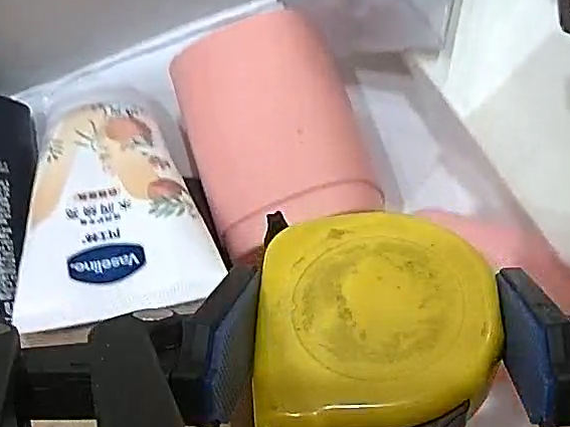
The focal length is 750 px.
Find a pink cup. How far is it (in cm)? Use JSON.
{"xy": [268, 121], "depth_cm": 20.7}
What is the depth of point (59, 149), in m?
0.206
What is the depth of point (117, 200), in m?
0.190
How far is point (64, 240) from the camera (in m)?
0.177
